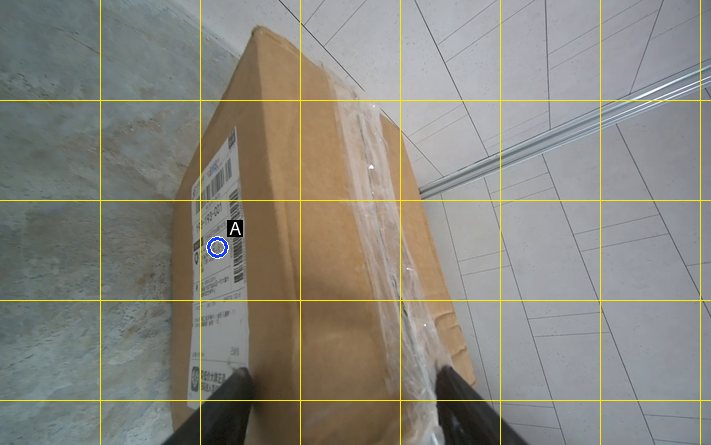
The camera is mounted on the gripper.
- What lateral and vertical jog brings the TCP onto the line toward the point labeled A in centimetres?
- I'd say 6.2 centimetres to the left and 2.7 centimetres up.
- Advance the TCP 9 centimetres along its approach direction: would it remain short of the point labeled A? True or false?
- false
